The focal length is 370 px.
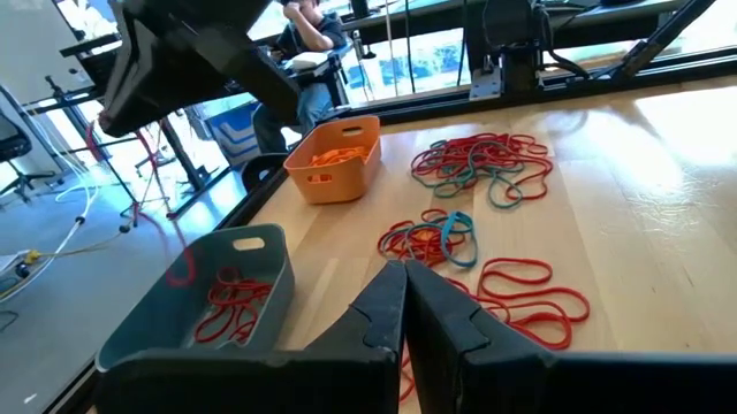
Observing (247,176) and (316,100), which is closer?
(247,176)

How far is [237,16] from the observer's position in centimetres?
20.4

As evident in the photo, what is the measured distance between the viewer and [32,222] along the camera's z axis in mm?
3184

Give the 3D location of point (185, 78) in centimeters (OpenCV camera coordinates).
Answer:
(-11.7, -8.3, 23.4)

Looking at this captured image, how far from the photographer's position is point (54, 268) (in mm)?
2368

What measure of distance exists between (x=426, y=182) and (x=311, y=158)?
0.17 m

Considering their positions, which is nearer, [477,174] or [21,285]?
[477,174]

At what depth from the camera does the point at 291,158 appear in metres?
0.49

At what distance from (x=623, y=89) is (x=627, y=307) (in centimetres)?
44.5

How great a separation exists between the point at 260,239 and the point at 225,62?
0.687 ft

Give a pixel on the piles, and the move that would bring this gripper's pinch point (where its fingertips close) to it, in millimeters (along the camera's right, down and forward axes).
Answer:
(454, 224), offset (74, -5, 269)

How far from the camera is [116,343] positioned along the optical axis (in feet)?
0.88

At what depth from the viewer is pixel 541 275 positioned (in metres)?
0.29

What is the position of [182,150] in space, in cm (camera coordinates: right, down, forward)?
(-135.0, -43.4, 264.9)

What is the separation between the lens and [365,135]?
1.875 ft

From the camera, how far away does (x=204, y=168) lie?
2945 millimetres

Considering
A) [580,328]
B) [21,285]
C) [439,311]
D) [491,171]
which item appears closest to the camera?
[439,311]

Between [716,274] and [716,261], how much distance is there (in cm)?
1.5
